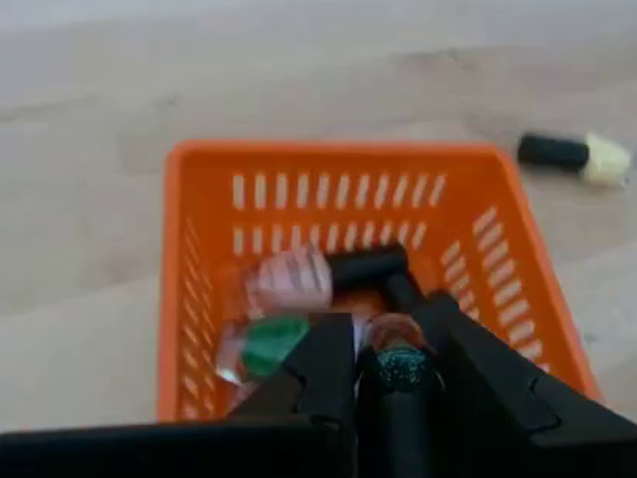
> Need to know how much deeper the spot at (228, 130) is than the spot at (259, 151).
7.7 centimetres
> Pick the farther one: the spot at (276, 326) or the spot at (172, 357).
the spot at (276, 326)
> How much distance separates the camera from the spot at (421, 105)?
26.1 centimetres
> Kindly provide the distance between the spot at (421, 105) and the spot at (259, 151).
13.2 centimetres
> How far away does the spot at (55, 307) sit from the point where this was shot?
18.4 centimetres
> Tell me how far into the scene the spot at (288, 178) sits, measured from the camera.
16.8 centimetres
